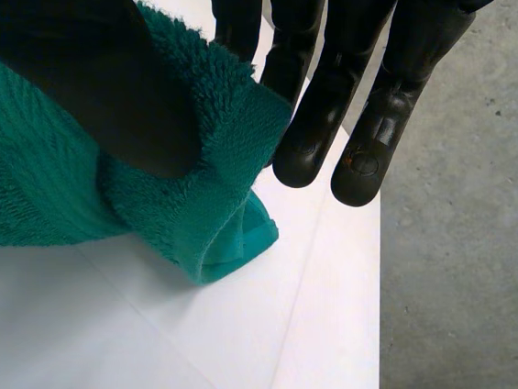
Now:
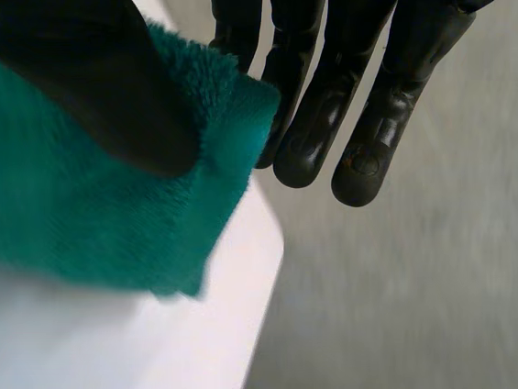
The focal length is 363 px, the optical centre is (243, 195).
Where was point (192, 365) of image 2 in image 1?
[334, 298]
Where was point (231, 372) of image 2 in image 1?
[367, 307]
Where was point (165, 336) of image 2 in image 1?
[303, 268]
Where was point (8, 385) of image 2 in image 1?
[185, 309]
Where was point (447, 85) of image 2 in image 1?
out of view
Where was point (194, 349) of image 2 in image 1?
[331, 282]
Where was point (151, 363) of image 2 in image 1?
[299, 294]
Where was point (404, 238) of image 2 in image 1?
out of view
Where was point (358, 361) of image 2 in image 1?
[473, 301]
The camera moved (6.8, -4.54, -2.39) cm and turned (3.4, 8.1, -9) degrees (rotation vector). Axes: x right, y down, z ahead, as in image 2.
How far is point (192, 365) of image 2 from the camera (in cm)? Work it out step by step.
Same point in image 1: (334, 298)
Lens distortion: small
Corrected for the turn = (334, 298) rotated by (-3.4, -8.1, 9) degrees = (264, 328)
Disparity in x = 264 - 192 = 72 px
Pixels from centre = 264 - 243 = 21 px
Depth = (focal length * move right - pixels from centre * move ahead) / disparity = (363 * 6.8 - 21 * (-2.39)) / 72 = (2468.4 - (-50.19)) / 72 = 2518.59 / 72 = 35.0 cm
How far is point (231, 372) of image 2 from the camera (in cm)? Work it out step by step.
Same point in image 1: (367, 307)
Lens distortion: small
Corrected for the turn = (367, 307) rotated by (-3.4, -8.1, 9) degrees = (294, 341)
Disparity in x = 294 - 231 = 63 px
Pixels from centre = 294 - 243 = 51 px
Depth = (focal length * move right - pixels from centre * move ahead) / disparity = (363 * 6.8 - 51 * (-2.39)) / 63 = (2468.4 - (-121.89)) / 63 = 2590.29 / 63 = 41.1 cm
